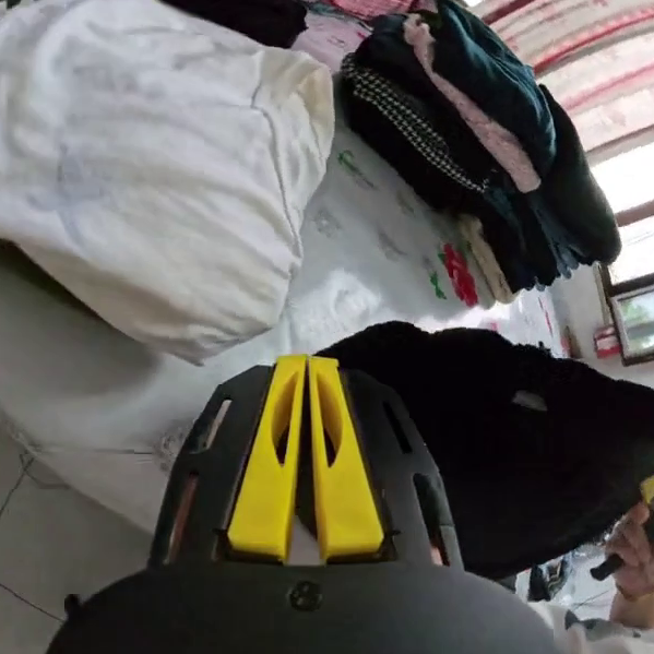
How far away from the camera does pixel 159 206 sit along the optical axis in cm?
13.0

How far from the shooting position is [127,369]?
0.199m

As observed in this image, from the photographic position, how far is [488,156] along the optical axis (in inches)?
19.99

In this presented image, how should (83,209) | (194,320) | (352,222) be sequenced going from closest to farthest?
(83,209)
(194,320)
(352,222)

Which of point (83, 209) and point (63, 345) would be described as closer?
point (83, 209)

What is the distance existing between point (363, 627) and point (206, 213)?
173mm

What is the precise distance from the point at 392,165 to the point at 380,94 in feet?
0.558

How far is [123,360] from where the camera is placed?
0.199m

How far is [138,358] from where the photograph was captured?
0.679ft

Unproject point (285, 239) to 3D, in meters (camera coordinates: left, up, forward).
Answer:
(0.029, 0.063, 0.213)

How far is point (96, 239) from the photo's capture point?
110mm

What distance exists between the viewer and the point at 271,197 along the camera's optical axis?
0.188m

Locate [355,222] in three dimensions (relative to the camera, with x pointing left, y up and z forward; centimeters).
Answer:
(-4.5, 16.6, 47.1)

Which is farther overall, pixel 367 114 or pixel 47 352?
pixel 367 114

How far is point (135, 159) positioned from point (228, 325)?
108mm

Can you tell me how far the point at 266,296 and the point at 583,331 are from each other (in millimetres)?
3026

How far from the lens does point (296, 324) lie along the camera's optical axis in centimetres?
33.4

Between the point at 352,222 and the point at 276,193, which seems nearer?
the point at 276,193

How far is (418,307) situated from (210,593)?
531mm

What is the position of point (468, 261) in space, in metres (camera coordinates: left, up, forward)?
(-0.394, 0.188, 0.798)

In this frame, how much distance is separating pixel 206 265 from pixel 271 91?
17.9 centimetres

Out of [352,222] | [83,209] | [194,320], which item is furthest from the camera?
[352,222]

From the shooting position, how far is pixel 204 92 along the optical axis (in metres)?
0.150
